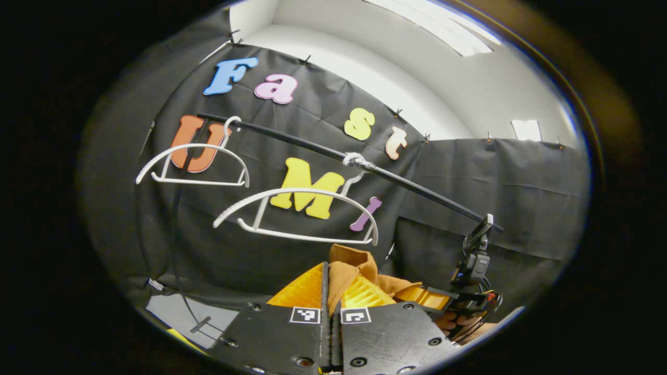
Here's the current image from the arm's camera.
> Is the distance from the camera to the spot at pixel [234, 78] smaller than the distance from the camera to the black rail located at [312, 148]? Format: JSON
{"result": false}
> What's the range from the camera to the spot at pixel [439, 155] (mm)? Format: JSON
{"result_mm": 974}
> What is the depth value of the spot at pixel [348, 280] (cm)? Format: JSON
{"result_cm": 9.9}
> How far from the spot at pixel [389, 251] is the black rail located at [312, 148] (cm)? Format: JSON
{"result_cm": 103.5}
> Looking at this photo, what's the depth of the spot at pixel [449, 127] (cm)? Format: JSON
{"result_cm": 154.8}
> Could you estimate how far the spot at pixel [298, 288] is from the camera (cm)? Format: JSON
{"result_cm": 9.3}
